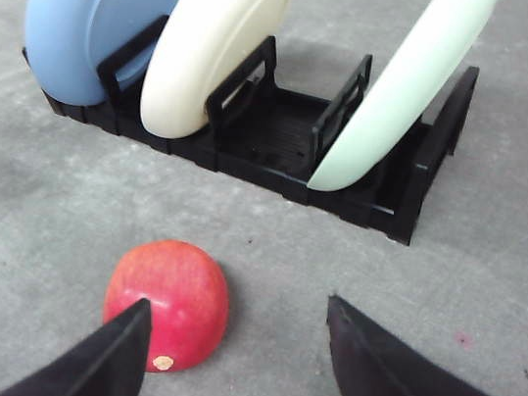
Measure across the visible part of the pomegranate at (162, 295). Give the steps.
Physical size ≈ 8.0 cm
Endpoints: (126, 253), (212, 351)
Size in the image = √((212 − 126)² + (351 − 253)²) = 130 px
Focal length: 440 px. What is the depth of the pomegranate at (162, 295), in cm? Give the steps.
Distance from the camera = focal length × physical size ÷ size in the image = 440 × 8.0 ÷ 130 = 27.1 cm
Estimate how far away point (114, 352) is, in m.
0.093
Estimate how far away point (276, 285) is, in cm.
31.9
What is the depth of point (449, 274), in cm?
30.7
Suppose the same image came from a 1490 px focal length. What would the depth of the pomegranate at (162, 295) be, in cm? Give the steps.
Distance from the camera = focal length × physical size ÷ size in the image = 1490 × 8.0 ÷ 130 = 91.7 cm
